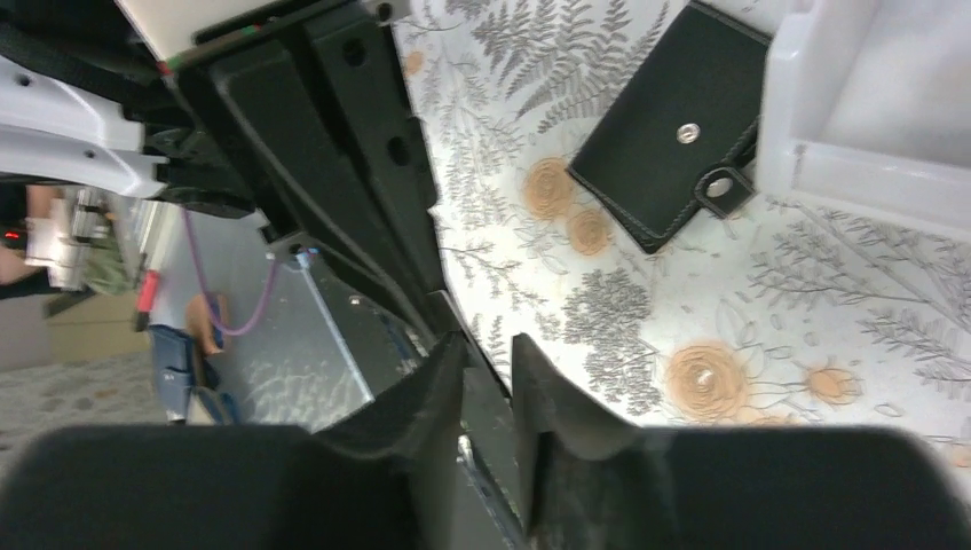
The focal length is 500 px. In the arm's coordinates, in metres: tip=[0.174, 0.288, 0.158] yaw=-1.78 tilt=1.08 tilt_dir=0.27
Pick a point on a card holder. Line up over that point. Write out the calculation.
Card holder: pixel (665, 154)
Where the gripper would land: (676, 318)
Offset right in the image: about 0.004 m
Offset up in the image: about 0.084 m
Image right, in the arm's axes = (cos(yaw), sin(yaw)) = (cos(-1.78), sin(-1.78)) = (-0.208, -0.978)
Image up, in the arm's axes = (-sin(yaw), cos(yaw)) = (0.978, -0.208)
Move = offset right * image right + offset up * image up = 0.004 * (-0.208, -0.978) + 0.084 * (0.978, -0.208) = (0.081, -0.021) m
Target = tip + move = (0.174, 0.288) + (0.081, -0.021) = (0.255, 0.267) m
Distance to move = sqrt(0.081^2 + (-0.021)^2) = 0.084 m
Lined up before the move (within 0.02 m)? 0.084 >= 0.02, so no
